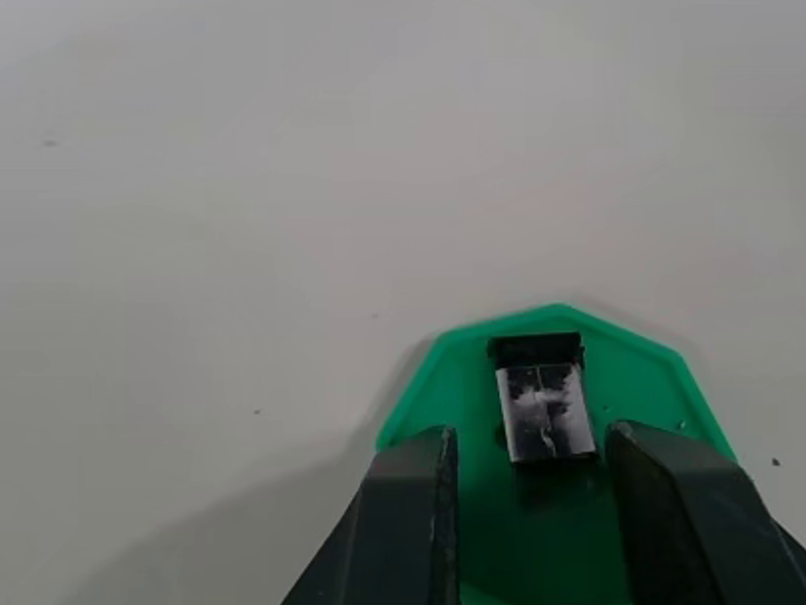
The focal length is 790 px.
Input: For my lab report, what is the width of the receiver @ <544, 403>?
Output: 0.01 metres.
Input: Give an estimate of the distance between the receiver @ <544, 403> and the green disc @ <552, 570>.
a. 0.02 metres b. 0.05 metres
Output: a. 0.02 metres
